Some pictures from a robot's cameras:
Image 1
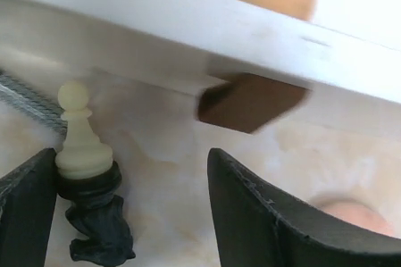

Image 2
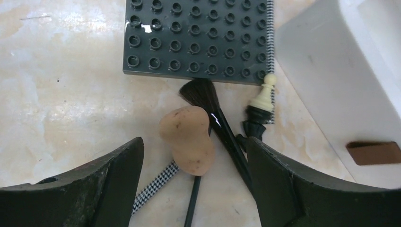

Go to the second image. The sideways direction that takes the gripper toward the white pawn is right.
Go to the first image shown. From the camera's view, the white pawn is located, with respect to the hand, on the left.
